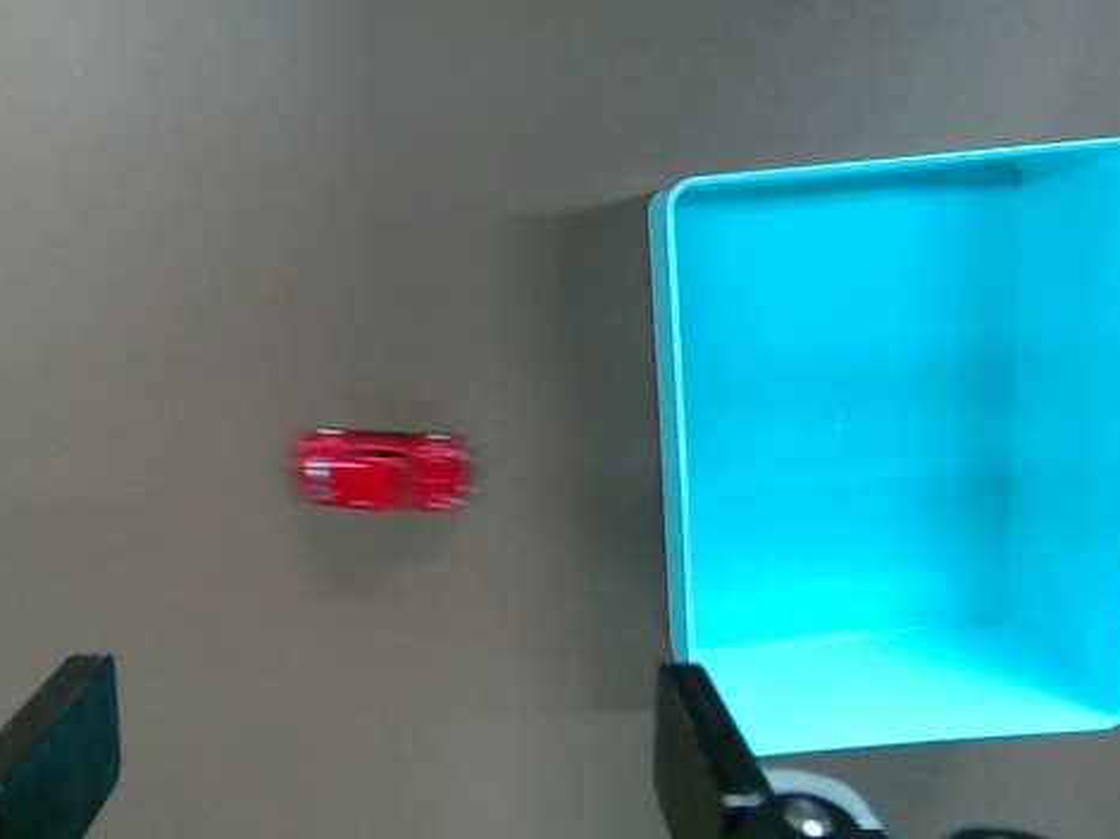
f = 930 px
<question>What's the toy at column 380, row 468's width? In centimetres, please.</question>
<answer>4.8</answer>
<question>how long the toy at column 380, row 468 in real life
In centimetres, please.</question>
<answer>11.5</answer>
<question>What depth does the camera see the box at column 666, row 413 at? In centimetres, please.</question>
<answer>54.9</answer>
